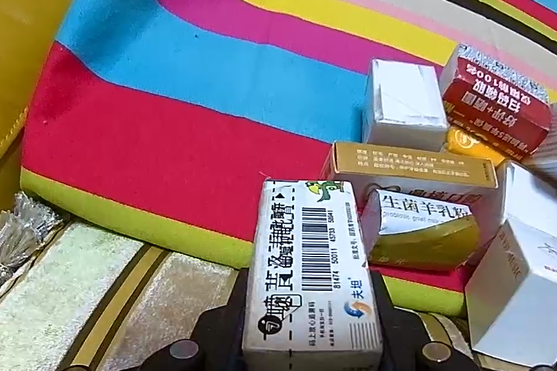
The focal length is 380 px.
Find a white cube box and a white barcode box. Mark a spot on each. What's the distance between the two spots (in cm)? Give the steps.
White cube box: at (533, 295), depth ≈ 10.5 cm
White barcode box: at (307, 278), depth ≈ 9.9 cm
Gap across the image ≈ 7.6 cm
Depth gap = 10.5 - 9.9 = 0.6 cm
Straight-line distance = √(gap across the image² + depth gap²) = √(7.6² + 0.6²) = 7.6 cm
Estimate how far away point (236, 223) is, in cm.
15.3
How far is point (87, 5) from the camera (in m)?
0.164
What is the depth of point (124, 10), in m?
0.182
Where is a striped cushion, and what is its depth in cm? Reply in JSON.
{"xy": [71, 319], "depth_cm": 10.3}
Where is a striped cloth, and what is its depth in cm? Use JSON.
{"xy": [193, 76], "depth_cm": 19.5}
